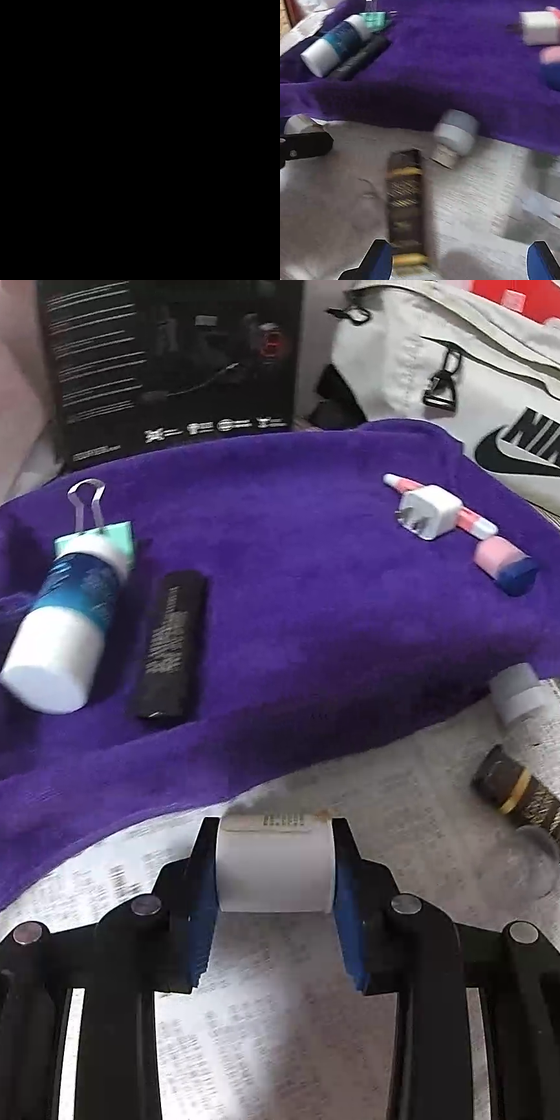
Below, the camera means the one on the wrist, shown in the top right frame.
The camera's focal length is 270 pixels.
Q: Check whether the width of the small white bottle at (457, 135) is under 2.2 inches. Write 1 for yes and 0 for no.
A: 1
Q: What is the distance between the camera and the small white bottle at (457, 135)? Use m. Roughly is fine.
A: 0.16
